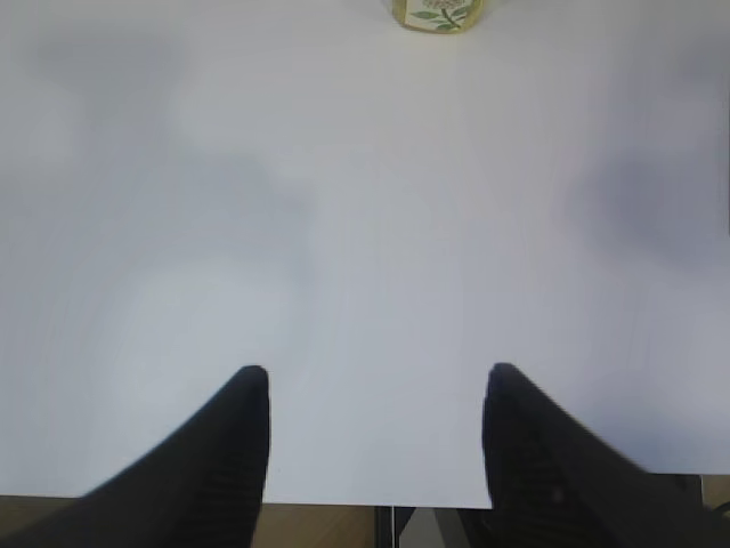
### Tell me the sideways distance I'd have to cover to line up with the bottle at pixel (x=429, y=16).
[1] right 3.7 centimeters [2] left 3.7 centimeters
1

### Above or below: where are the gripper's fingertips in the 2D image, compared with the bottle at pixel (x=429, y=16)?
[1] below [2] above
1

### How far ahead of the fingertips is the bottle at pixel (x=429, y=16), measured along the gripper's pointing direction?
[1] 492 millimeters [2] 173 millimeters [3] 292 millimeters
3

